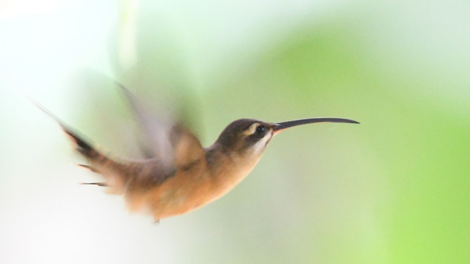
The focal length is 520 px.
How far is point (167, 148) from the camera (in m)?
0.212
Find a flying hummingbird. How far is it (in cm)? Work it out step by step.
Pixel: (178, 160)
Endpoints: (80, 165), (357, 123)
Apparent span = √((357 − 80)² + (165 − 123)²) = 280 px
Real span ≈ 12.2 cm
Distance = focal length × real span / apparent span = 520 × 12.2 / 280 = 22.7 cm
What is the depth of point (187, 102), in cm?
18.6
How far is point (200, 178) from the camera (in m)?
0.227
